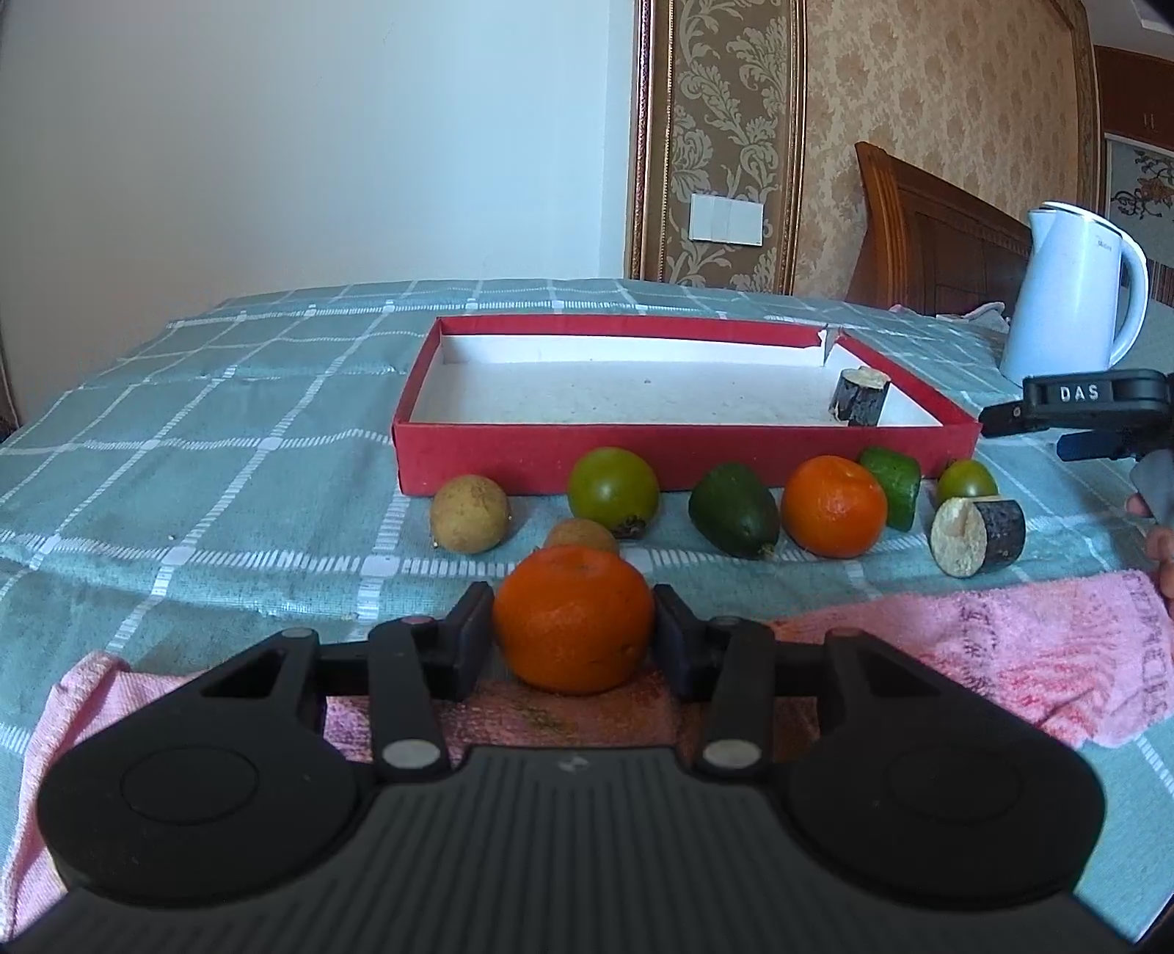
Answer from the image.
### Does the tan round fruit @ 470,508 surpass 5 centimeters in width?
No

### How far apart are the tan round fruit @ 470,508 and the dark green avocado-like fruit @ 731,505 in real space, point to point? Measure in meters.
0.093 meters

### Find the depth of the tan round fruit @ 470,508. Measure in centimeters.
18.6 centimeters

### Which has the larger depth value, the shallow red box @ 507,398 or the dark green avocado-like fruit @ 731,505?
The shallow red box

